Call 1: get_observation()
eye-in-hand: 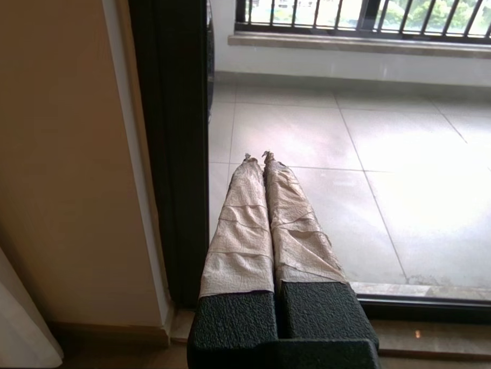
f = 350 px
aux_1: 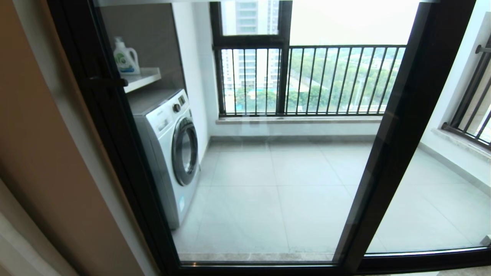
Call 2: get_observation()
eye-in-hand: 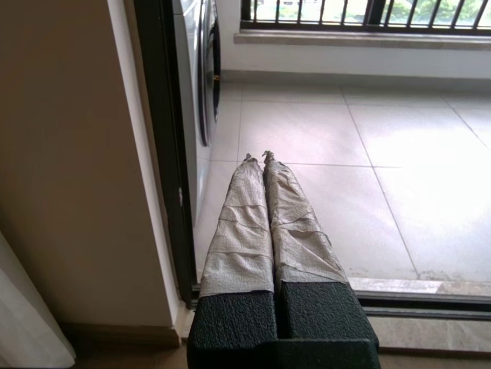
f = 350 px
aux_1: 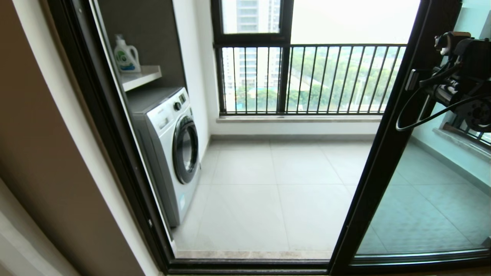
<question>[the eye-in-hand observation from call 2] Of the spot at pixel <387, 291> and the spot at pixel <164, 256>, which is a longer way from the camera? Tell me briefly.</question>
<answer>The more distant is the spot at pixel <387, 291>.</answer>
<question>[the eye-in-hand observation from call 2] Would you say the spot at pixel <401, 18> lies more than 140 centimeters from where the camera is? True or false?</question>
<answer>True.</answer>
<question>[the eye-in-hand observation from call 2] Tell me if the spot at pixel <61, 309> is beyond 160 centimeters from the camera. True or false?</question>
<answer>False.</answer>
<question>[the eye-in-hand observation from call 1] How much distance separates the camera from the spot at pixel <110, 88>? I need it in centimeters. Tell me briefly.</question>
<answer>I'd estimate 39.1 centimeters.</answer>
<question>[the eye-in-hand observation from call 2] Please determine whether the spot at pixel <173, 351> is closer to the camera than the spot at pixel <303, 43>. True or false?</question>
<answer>True.</answer>
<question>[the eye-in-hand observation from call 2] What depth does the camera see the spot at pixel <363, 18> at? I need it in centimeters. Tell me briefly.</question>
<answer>Maybe 216.7 centimeters.</answer>
